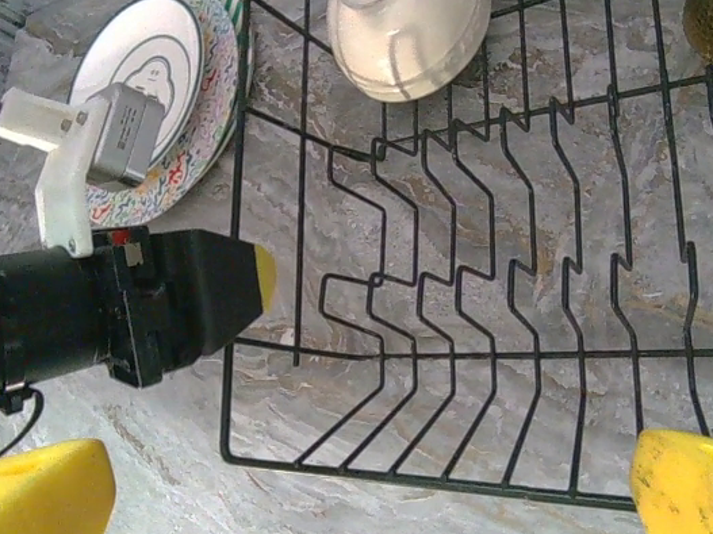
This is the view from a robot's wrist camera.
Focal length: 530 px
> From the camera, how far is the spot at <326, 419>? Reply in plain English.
The distance between the camera and the spot at <326, 419> comes out to 0.388 metres.
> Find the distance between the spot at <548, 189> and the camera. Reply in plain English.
The camera is separated from the spot at <548, 189> by 0.335 metres.
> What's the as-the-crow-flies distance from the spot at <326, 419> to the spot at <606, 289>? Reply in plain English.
The straight-line distance between the spot at <326, 419> and the spot at <606, 289> is 0.212 metres.
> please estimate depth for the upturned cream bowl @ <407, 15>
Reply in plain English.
From the lens, the upturned cream bowl @ <407, 15> is about 0.319 metres away.
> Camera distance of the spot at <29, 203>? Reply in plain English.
The estimated depth of the spot at <29, 203> from the camera is 0.645 metres.
